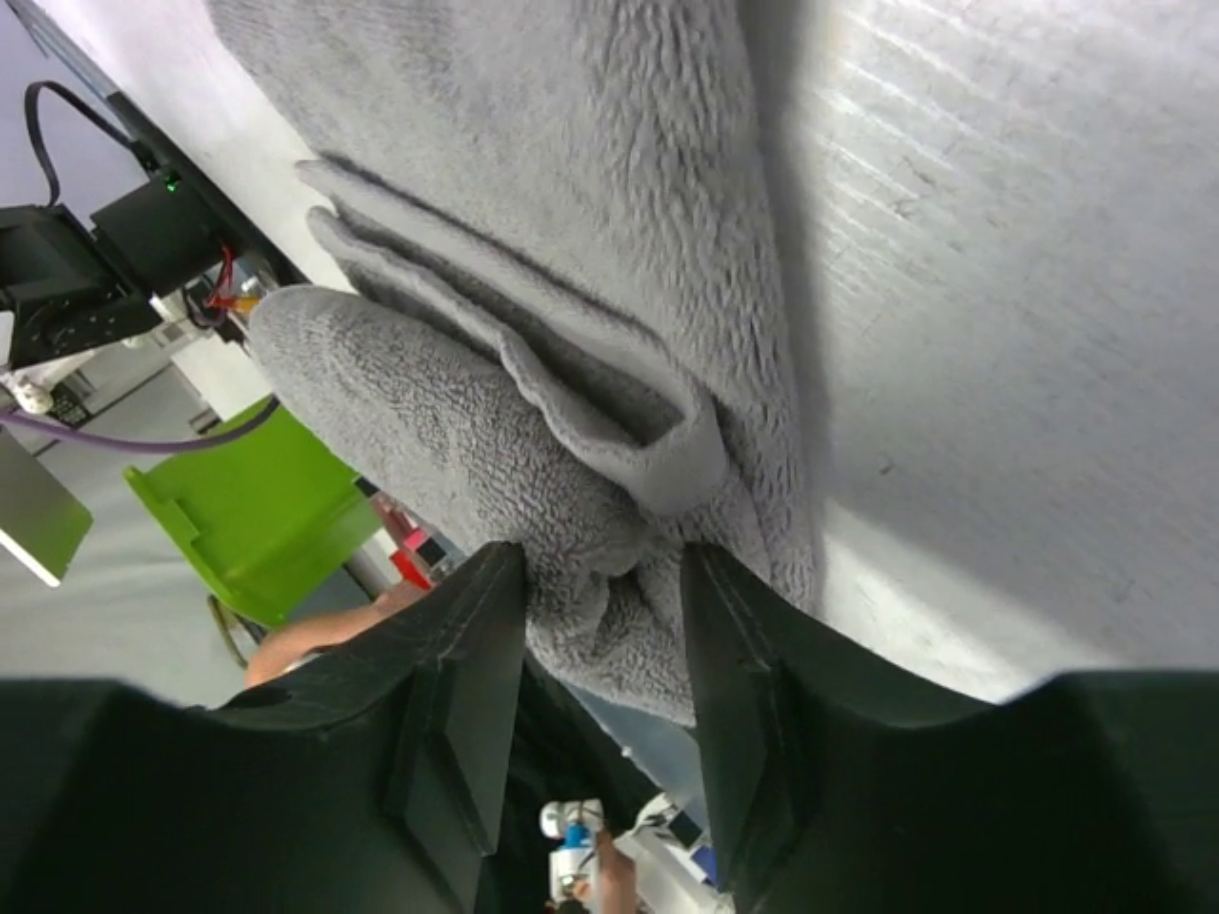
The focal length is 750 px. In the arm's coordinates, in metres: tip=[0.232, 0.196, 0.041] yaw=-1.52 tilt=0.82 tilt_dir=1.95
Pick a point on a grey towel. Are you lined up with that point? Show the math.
Grey towel: at (539, 170)
Spot straight below the gripper: (597, 543)
Offset right in the picture ≈ -0.041 m
Offset up in the picture ≈ 0.051 m
Picture right, in the arm's axes = (cos(yaw), sin(yaw)) = (cos(-1.52), sin(-1.52)) = (0.051, -0.999)
Picture up, in the arm's axes = (-sin(yaw), cos(yaw)) = (0.999, 0.051)
Move = offset right × picture right + offset up × picture up = -0.041 × (0.051, -0.999) + 0.051 × (0.999, 0.051) = (0.049, 0.044) m
Target = tip + move = (0.232, 0.196) + (0.049, 0.044) = (0.281, 0.240) m
Distance to move = √(0.049² + 0.044²) = 0.066 m
Lined up (within 0.02 m)? 0.066 ≥ 0.02, so no
